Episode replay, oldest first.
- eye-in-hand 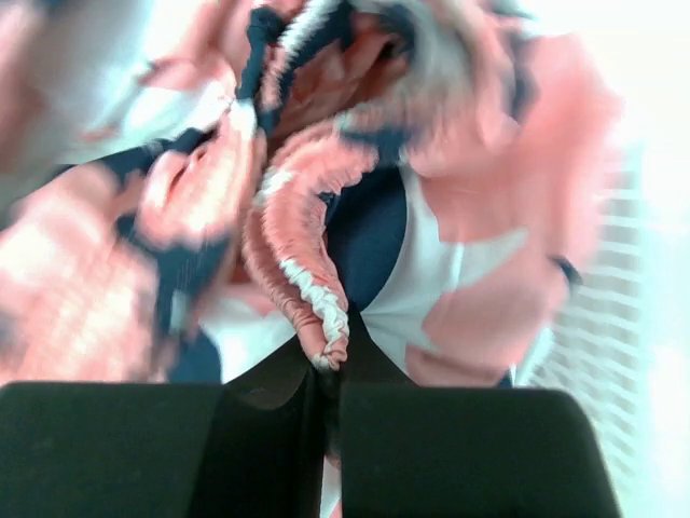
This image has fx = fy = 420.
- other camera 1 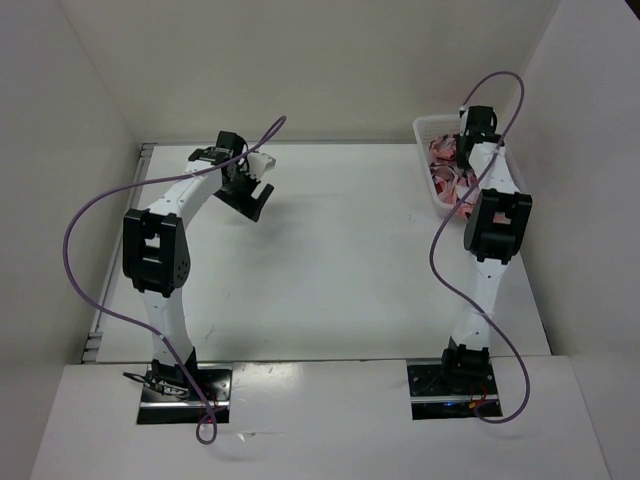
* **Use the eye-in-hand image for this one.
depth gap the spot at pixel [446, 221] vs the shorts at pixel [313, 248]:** 0.03 m
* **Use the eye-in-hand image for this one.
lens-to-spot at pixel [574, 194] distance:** 0.15 m
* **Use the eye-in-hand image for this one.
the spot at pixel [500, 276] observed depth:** 0.15 m
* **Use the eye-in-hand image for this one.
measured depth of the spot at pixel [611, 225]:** 0.16 m
